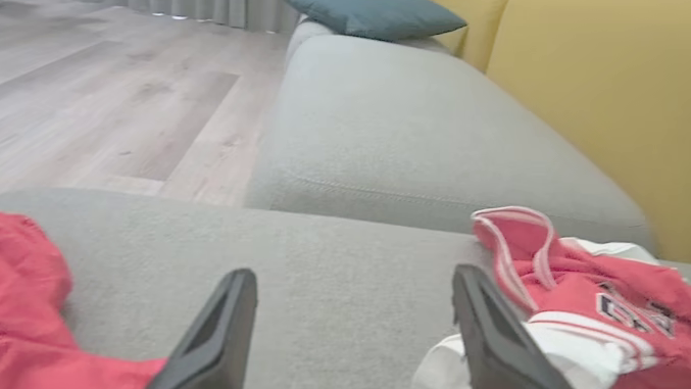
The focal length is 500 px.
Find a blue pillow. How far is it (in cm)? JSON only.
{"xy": [372, 11], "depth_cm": 157.6}
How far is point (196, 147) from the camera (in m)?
1.467
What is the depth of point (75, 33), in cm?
251.9
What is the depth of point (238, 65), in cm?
245.9
